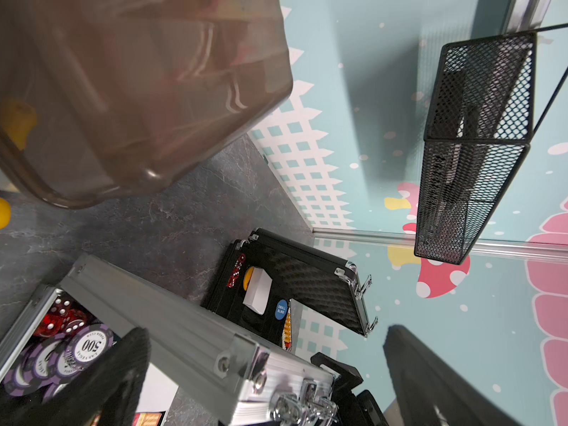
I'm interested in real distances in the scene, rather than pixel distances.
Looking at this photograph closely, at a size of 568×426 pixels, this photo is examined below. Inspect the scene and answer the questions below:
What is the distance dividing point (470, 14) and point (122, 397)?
1.572ft

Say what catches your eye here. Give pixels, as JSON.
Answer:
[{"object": "raised lid", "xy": [180, 331]}]

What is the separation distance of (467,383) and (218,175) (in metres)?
0.35

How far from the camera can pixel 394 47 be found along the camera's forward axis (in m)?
0.36

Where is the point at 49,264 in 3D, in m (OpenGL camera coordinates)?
(-0.190, -0.039, -0.180)

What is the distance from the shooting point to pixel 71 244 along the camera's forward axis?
0.639 feet

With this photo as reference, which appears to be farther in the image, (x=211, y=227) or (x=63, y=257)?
(x=211, y=227)

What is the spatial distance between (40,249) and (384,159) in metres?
0.58

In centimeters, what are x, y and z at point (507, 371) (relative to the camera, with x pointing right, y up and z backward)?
(54.3, -36.4, -63.3)

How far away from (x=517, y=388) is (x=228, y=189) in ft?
2.64

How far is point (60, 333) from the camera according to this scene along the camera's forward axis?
6.33 inches

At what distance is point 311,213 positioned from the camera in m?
0.82

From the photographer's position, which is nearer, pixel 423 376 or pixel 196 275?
pixel 423 376

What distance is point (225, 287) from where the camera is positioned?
0.36 metres

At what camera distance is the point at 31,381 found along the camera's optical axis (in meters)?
0.15

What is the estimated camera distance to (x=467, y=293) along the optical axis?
72.7 centimetres

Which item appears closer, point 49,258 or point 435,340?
point 49,258

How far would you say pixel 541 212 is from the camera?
2.033 feet
